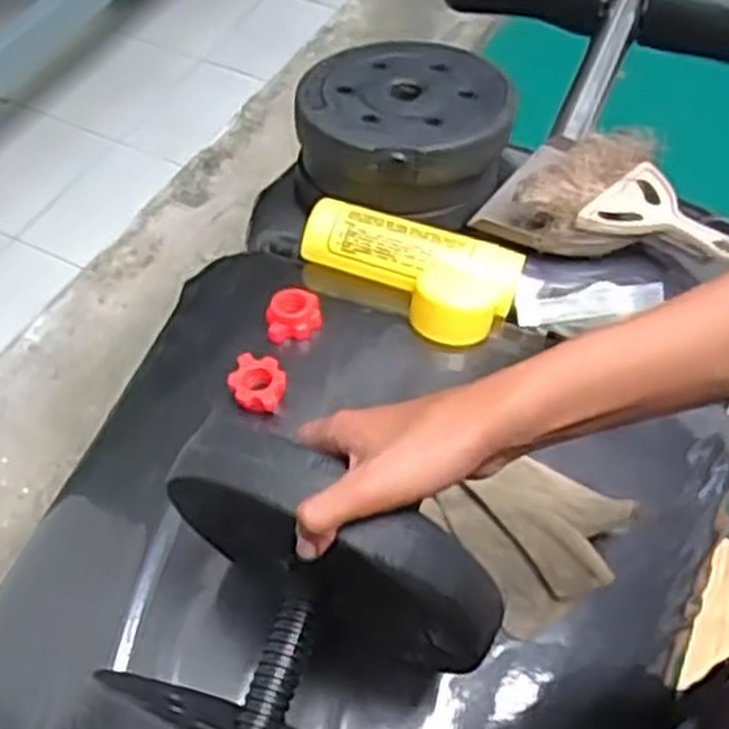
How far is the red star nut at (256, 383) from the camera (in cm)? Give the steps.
Edge pixels: (249, 352), (249, 412)
Real size ≈ 4.5 cm
Apparent size = 412 - 352 = 60 px
Focal length ≈ 910 px
Depth = focal length * real size / apparent size = 910 * 4.5 / 60 = 68.2 cm
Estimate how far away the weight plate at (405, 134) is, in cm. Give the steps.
Edge pixels: (294, 124), (513, 124)
Real size ≈ 20.0 cm
Apparent size = 513 - 294 = 219 px
Depth = focal length * real size / apparent size = 910 * 20.0 / 219 = 83.1 cm
